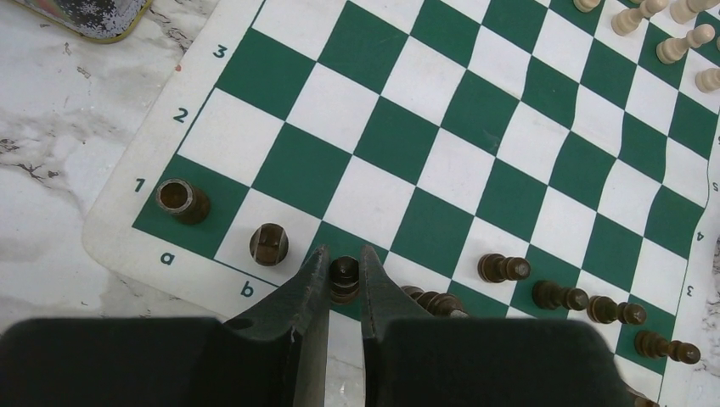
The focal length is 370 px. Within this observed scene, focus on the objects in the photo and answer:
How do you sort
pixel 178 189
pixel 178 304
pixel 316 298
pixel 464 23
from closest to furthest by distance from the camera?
pixel 316 298
pixel 178 189
pixel 178 304
pixel 464 23

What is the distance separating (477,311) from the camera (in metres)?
0.193

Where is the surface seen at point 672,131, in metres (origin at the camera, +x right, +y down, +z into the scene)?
(0.206, -0.052, 0.244)

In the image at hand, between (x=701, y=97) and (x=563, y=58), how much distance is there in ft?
0.377

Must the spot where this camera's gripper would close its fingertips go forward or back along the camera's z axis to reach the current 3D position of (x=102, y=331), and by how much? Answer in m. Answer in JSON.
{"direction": "back", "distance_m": 0.115}

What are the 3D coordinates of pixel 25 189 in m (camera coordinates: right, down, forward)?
(-0.141, -0.008, 0.152)

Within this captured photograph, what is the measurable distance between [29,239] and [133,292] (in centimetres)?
4.6

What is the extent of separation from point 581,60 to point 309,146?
18.4 centimetres

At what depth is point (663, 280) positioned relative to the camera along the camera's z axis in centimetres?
22.5

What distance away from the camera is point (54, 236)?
152 millimetres

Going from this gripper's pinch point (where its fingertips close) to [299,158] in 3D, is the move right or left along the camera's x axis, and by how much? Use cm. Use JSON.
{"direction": "left", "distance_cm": 2.4}

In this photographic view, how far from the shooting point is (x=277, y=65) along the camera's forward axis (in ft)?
0.603

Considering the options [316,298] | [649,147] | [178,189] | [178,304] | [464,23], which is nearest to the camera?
[316,298]

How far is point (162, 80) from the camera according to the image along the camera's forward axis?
171mm

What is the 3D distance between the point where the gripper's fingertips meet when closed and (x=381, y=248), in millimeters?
39

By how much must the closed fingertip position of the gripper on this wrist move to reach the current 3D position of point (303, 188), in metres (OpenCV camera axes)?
(-0.022, -0.028, 0.030)

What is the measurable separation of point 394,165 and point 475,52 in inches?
3.44

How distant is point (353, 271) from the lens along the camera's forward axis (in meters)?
0.140

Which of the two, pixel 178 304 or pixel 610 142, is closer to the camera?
pixel 178 304

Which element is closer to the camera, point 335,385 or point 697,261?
point 335,385

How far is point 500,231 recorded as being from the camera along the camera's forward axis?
0.202 m

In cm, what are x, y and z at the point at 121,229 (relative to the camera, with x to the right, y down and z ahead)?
(-10.5, 0.9, 15.8)

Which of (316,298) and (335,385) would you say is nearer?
(316,298)

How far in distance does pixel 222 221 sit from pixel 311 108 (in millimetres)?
70

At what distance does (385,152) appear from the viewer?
7.54 inches

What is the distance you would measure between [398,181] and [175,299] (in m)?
0.119

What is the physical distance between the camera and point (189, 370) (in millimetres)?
32
